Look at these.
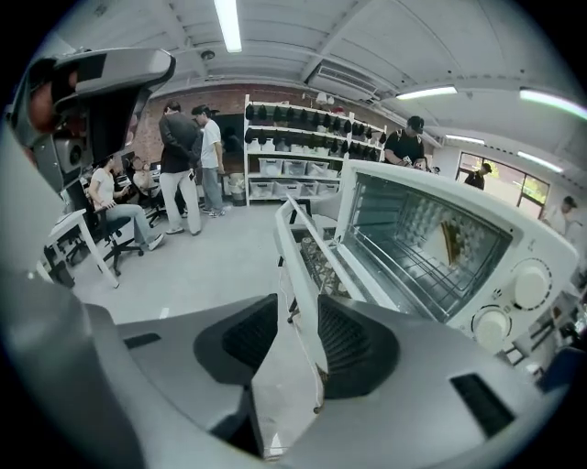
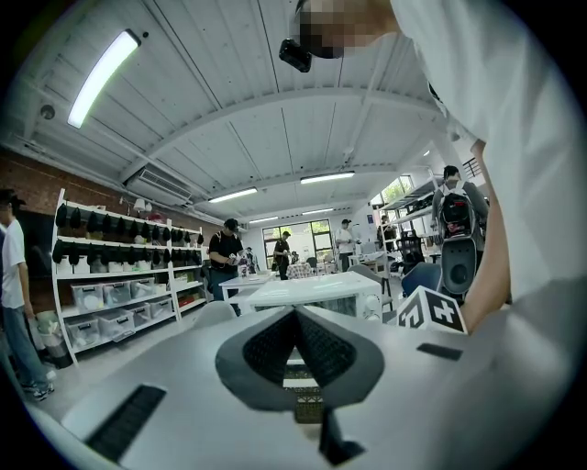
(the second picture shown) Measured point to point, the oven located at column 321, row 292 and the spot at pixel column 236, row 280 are 1.72m apart.
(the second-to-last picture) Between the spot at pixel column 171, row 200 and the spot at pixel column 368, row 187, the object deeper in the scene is the spot at pixel column 171, row 200.
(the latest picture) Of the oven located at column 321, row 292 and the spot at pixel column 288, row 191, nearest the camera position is the oven located at column 321, row 292.
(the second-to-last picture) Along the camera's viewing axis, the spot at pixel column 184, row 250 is 1.40m out.
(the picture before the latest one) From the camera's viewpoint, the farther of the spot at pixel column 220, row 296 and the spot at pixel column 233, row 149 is the spot at pixel column 233, row 149.
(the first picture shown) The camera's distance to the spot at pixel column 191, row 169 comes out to 1.38m.
